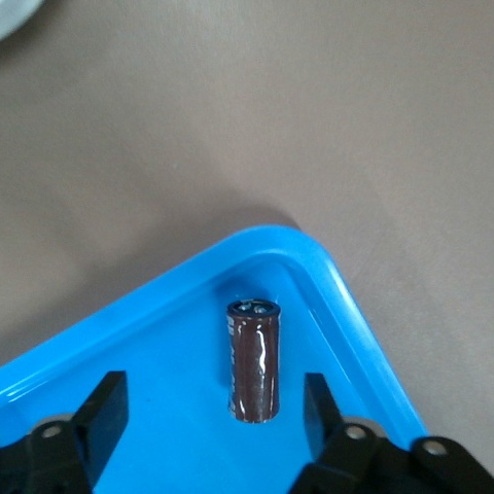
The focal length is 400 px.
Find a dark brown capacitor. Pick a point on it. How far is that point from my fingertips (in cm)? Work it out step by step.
Where the fingertips would meet: at (214, 402), depth ≈ 16.4 cm
Dark brown capacitor: at (254, 360), depth ≈ 21.0 cm
Forward = object depth - fingertip depth = 21.0 - 16.4 = 4.6 cm
Right of the fingertips ≈ 1.8 cm
Down from the fingertips ≈ -0.5 cm
Distance = sqrt(forward^2 + right^2 + down^2) = sqrt(4.6^2 + 1.8^2 + (-0.5)^2) = 5.0 cm
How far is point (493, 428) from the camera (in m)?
0.244
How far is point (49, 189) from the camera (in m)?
0.227
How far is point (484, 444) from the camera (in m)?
0.247
